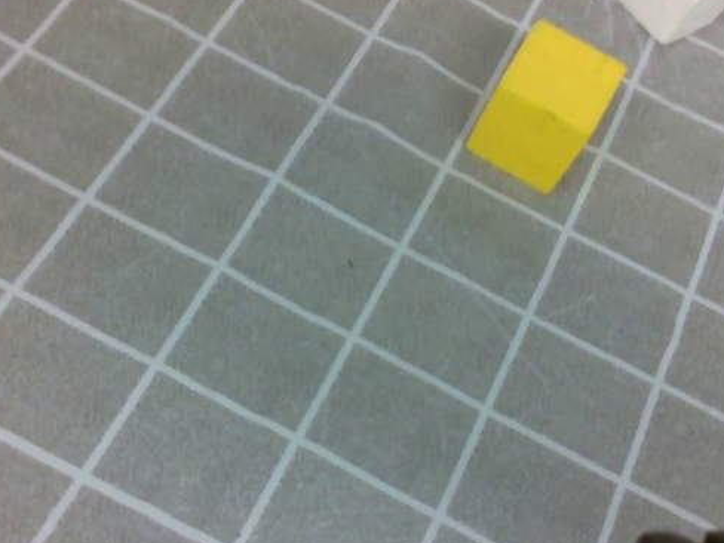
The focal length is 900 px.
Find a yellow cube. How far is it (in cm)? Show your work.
Location: (543, 112)
Edges: (500, 81), (592, 133)
Size in the image = √((592 - 500)² + (133 - 81)²) = 106 px
Actual size ≈ 3.5 cm
Distance = focal length · actual size / size in the image = 900 · 3.5 / 106 = 29.7 cm
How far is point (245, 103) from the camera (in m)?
0.319
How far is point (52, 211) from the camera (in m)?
0.287
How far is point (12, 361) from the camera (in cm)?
26.6
